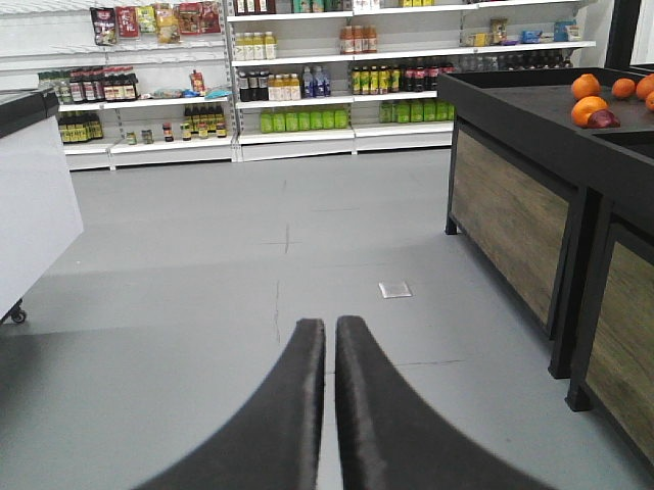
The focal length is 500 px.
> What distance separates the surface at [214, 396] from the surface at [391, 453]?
1.56 metres
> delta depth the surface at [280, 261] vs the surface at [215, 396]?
0.80 metres
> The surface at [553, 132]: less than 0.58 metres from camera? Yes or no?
no
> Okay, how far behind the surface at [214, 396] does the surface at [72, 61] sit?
2.44 metres
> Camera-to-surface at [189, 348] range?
1.73 metres
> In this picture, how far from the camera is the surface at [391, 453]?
0.07 metres
